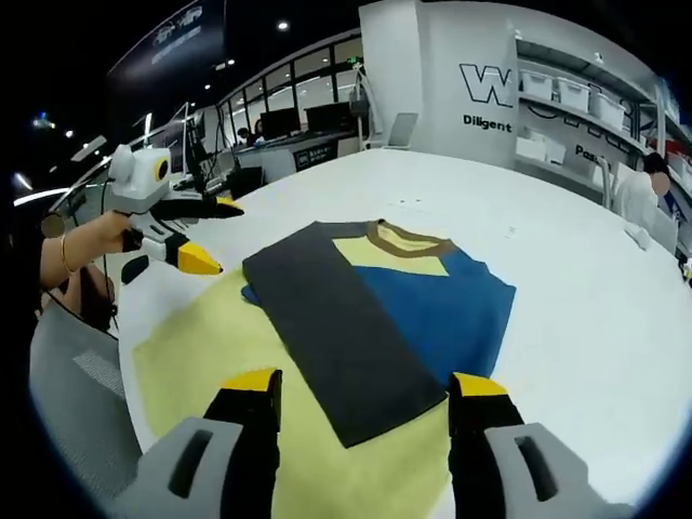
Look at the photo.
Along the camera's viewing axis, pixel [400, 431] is 13.5 cm out.
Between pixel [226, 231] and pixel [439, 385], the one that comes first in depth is pixel [439, 385].
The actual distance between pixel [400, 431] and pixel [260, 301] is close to 20.5 cm.
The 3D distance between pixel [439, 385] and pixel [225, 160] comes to 516.8 cm.
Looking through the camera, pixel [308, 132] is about 241.7 cm away.
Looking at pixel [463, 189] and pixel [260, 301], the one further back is pixel [463, 189].
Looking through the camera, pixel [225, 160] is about 376.3 cm away.
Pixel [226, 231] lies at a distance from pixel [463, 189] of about 56.5 cm.
